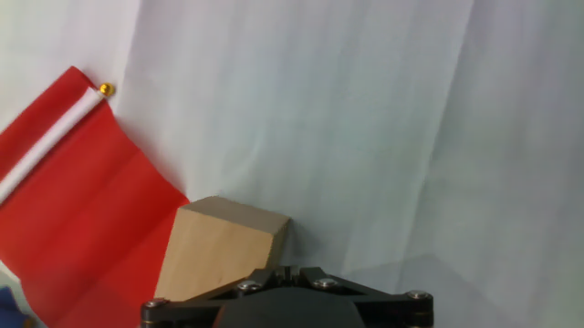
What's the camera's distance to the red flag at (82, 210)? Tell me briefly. Along the camera's viewing axis, the red flag at (82, 210) is 298 millimetres out.
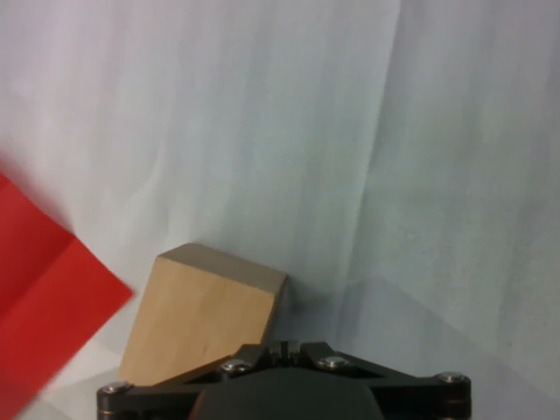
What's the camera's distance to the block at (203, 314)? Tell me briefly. Along the camera's viewing axis, the block at (203, 314) is 218 millimetres out.
